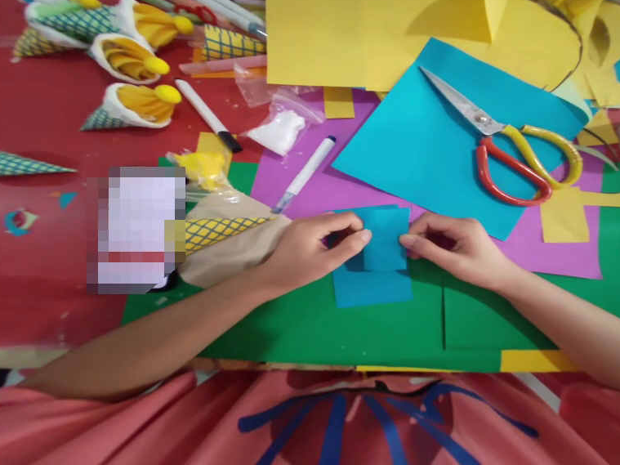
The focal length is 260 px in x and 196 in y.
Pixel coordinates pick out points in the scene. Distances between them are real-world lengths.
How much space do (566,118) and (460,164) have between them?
0.452 feet

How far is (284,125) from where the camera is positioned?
10.21 inches

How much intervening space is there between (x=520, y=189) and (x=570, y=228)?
0.077m

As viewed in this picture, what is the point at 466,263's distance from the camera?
7.36 inches

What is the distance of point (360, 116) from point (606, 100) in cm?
28.2

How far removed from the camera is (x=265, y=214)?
287 millimetres

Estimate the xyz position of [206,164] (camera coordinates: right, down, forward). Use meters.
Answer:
(-0.099, -0.091, 0.280)

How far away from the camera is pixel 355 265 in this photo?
26.6cm

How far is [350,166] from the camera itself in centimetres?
25.5

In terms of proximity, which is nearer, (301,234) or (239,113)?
(301,234)

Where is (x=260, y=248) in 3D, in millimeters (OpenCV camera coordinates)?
(-46, 20, 278)

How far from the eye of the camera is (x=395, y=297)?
0.842ft

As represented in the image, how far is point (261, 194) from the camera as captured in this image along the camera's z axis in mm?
292

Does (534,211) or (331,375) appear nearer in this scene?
(534,211)

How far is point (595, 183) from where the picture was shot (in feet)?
0.685

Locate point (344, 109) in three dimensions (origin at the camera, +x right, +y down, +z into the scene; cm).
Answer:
(3.8, -18.4, 27.1)

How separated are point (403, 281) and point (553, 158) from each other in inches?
9.57

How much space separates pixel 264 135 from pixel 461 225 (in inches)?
8.79

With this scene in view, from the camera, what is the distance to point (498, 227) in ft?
0.763

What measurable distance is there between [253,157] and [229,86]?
11.8cm

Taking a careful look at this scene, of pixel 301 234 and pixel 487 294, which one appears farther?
pixel 487 294
